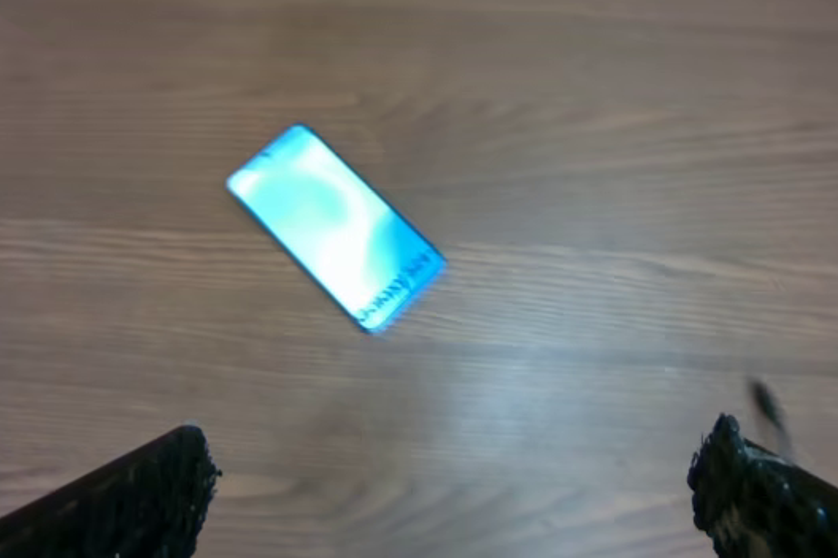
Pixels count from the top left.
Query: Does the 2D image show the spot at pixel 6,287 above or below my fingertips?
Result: above
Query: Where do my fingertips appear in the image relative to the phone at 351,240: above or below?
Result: below
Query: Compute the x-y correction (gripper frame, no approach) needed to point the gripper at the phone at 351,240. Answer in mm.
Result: 79mm to the left; 66mm down
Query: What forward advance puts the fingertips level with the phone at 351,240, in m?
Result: approximately 0.266m
